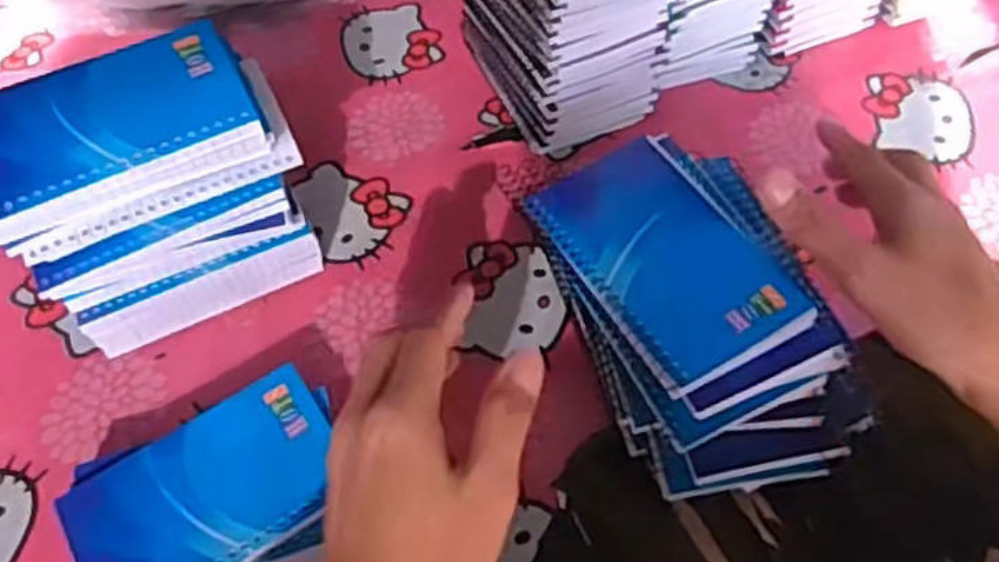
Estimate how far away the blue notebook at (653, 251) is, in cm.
45.6
